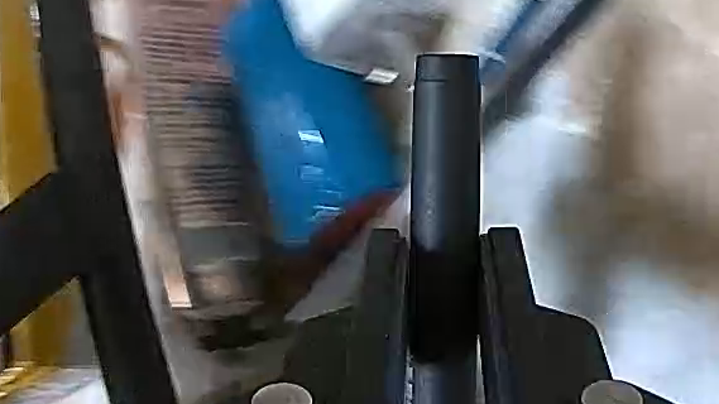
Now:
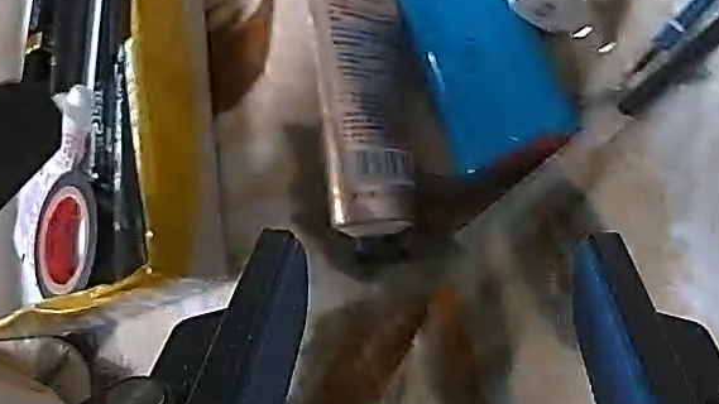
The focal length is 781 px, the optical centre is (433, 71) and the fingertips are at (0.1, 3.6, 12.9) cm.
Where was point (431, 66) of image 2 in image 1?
[255, 128]
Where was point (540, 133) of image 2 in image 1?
[359, 194]
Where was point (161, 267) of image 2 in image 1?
[40, 357]
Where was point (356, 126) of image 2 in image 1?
[189, 202]
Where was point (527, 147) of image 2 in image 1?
[348, 210]
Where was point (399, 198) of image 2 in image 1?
[243, 276]
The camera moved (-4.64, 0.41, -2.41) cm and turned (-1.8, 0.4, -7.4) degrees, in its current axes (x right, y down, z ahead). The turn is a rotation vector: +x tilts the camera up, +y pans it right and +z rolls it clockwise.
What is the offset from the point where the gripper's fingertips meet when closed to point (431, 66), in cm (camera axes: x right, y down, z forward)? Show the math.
Match in image 1: (255, 128)
Lens distortion: small
Corrected for the turn = (255, 128) rotated by (1.8, -0.4, 7.4) degrees = (245, 80)
Parallax in x = 245 - 431 = -186 px
Pixels from centre = 245 - 433 = -188 px
Depth = (focal length · move right - pixels from centre · move ahead) / parallax = (781 · (-4.64) - (-188) · (-2.41)) / (-186) = (-3623.84 - 453.08) / (-186) = -4076.92 / (-186) = 21.9 cm
Right of the camera = (x - centre x) · depth / focal length = (431 - 433) · 21.9 / 781 = -0.1 cm
Down from the camera = (y - centre y) · depth / focal length = (66 - 71) · 21.9 / 781 = -0.1 cm
Offset = (right, down, depth) - fingertips = (-0.1, -0.1, 21.9) - (0.1, 3.6, 12.9) = (-0.2, -3.7, 9.0) cm
Between the fingers? no
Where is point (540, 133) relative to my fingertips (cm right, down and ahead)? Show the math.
Match in image 1: (359, 194)
Lens distortion: small
Corrected for the turn = (359, 194) rotated by (1.8, -0.4, 7.4) degrees = (340, 158)
Parallax in x = 340 - 540 = -200 px
Pixels from centre = 340 - 433 = -93 px
Depth = (focal length · move right - pixels from centre · move ahead) / parallax = (781 · (-4.64) - (-93) · (-2.41)) / (-200) = (-3623.84 - 224.13) / (-200) = -3847.97 / (-200) = 19.2 cm
Right of the camera = (x - centre x) · depth / focal length = (540 - 433) · 19.2 / 781 = 2.6 cm
Down from the camera = (y - centre y) · depth / focal length = (133 - 71) · 19.2 / 781 = 1.5 cm
Offset = (right, down, depth) - fingertips = (2.6, 1.5, 19.2) - (0.1, 3.6, 12.9) = (2.5, -2.1, 6.3) cm
Between the fingers? no
